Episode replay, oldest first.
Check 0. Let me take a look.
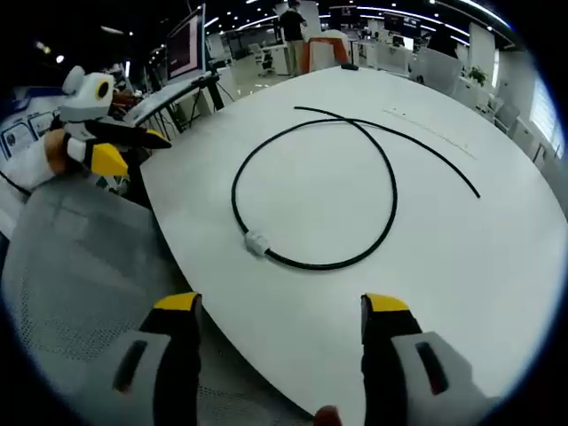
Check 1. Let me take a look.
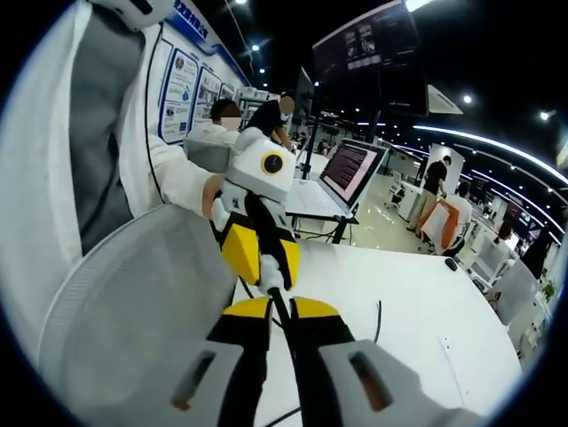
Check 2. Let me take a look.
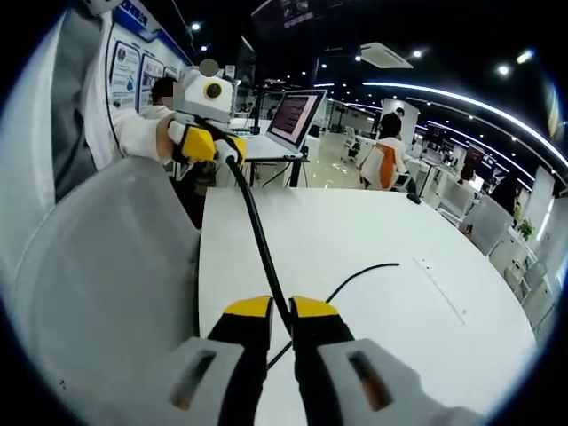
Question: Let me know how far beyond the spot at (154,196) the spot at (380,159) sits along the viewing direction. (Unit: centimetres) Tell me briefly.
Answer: Close to 192.9 cm.

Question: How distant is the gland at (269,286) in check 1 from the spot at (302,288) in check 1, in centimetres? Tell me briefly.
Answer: About 36.0 cm, straight-line.

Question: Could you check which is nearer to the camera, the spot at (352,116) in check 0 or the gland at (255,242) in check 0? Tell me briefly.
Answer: The nearer one is the gland at (255,242) in check 0.

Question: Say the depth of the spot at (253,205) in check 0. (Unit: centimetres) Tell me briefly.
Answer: I'd estimate 26.7 cm.

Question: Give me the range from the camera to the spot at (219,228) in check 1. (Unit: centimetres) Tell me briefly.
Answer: Maybe 16.5 cm.

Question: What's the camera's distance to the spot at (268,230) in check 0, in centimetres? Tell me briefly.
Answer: Roughly 23.7 cm from the viewpoint.

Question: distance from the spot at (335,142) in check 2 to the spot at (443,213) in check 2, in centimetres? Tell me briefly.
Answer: 444.8 cm or so.

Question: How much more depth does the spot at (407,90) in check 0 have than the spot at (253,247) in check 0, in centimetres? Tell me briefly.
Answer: It's 30.3 cm farther away.

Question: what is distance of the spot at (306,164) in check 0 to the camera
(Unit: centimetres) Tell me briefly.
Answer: Roughly 30.1 cm from the viewpoint.

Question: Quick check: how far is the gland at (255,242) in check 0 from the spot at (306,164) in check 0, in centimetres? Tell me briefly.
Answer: roughly 16.1 cm

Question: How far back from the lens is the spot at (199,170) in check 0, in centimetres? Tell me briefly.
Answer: That's 34.9 cm.

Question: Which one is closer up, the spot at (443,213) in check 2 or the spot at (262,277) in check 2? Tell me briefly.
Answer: The spot at (262,277) in check 2 is in front.

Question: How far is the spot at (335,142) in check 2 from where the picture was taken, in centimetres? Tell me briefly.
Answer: Roughly 499.5 cm.

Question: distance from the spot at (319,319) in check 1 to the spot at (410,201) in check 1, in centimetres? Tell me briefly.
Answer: Around 415.5 cm.

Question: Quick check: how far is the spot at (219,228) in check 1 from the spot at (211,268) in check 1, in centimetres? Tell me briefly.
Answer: Roughly 22.3 cm.

